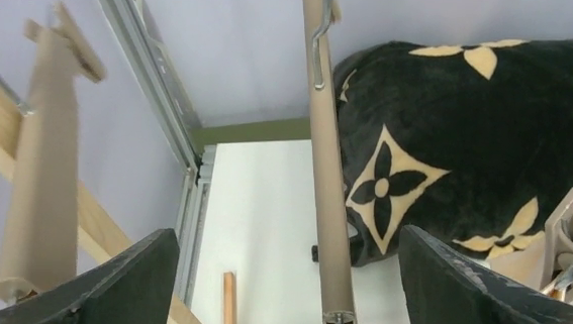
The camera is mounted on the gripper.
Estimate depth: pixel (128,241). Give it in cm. Roughly 28.6 cm.
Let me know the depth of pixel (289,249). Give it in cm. Roughly 67.2 cm.
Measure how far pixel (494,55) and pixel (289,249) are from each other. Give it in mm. Roughly 404 mm.
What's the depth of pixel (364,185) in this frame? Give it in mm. Roughly 575 mm.
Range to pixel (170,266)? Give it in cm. Roughly 14.2 cm.
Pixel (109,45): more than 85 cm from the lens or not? No.
